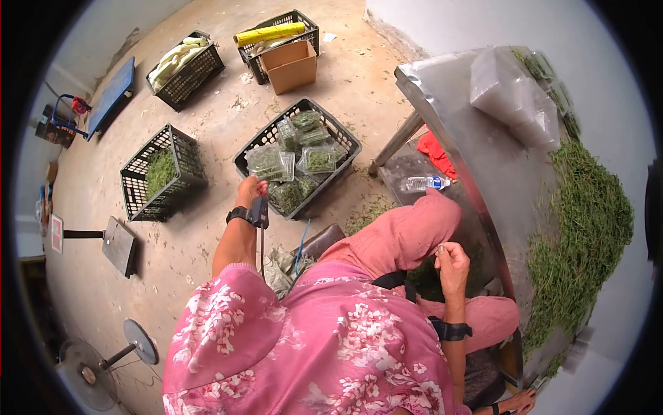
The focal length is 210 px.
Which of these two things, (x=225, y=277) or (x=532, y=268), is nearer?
(x=225, y=277)

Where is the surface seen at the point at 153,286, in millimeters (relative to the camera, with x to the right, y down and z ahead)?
(-1343, 525, 1024)

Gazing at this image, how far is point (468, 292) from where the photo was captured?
1.018 meters

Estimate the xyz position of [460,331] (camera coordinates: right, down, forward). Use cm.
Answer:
(23.3, 22.6, 31.6)

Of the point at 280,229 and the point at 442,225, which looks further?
the point at 280,229

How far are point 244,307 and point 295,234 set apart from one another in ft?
2.944

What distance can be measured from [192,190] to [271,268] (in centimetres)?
80.3

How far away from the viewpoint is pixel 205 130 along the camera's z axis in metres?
1.055

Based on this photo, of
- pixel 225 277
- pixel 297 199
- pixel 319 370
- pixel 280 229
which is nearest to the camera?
pixel 319 370

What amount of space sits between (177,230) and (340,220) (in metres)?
1.039

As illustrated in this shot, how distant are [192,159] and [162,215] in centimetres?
42.3

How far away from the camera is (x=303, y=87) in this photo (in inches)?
43.34

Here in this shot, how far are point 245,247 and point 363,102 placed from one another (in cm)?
111.0

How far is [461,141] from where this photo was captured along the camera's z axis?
1.080ft

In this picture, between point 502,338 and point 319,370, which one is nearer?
point 319,370

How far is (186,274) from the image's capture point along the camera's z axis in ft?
3.441

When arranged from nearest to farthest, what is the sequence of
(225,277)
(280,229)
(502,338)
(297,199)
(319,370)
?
(319,370) < (225,277) < (502,338) < (297,199) < (280,229)

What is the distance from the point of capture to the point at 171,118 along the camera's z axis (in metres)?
1.019

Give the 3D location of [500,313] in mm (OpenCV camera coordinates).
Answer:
(356, 219, 330)

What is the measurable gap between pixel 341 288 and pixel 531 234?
456mm

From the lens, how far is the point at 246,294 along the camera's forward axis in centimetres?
21.2

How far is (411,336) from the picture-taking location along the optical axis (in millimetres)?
245

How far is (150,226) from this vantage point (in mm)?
1025
